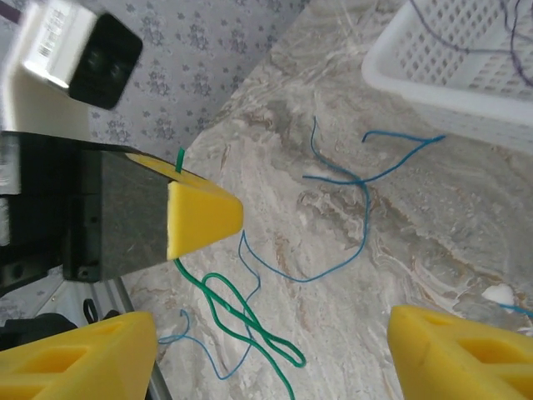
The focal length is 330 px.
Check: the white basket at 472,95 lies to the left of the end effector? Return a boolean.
False
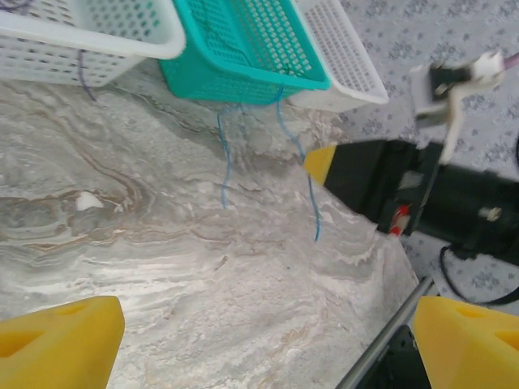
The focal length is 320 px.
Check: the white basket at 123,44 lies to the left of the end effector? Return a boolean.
True
